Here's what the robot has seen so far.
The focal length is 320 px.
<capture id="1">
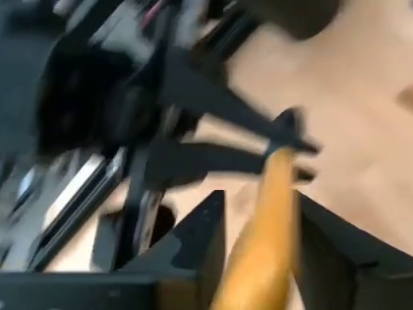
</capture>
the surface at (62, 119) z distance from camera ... 14.0 centimeters
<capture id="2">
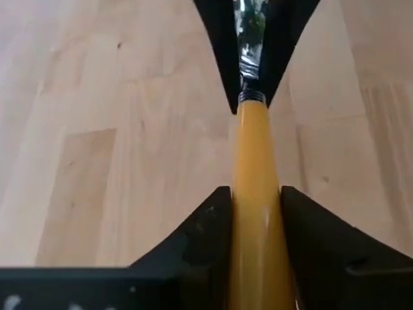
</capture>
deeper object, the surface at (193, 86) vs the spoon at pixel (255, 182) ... the surface at (193, 86)
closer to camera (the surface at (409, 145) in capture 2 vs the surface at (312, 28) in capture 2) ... the surface at (409, 145) in capture 2
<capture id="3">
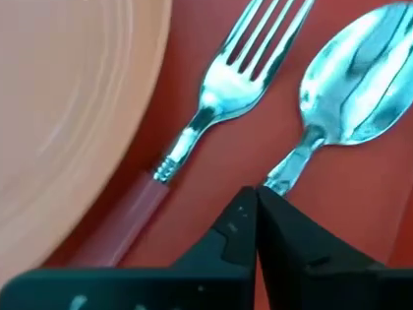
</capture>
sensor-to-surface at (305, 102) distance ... 13.3 centimeters
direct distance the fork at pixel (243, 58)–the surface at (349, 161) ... 6.5 centimeters
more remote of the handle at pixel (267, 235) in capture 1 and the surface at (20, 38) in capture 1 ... the surface at (20, 38) in capture 1
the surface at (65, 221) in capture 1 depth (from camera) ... 60.5 centimeters
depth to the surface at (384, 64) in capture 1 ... 24.8 centimeters
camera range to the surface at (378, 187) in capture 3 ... 13.3 centimeters
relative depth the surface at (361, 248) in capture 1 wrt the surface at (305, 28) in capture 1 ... -26.4 centimeters
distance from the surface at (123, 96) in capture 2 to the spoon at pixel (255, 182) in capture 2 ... 20.2 centimeters
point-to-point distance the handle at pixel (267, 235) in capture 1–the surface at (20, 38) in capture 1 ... 11.3 centimeters
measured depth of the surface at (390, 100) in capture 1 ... 23.3 centimeters
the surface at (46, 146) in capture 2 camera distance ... 27.4 centimeters
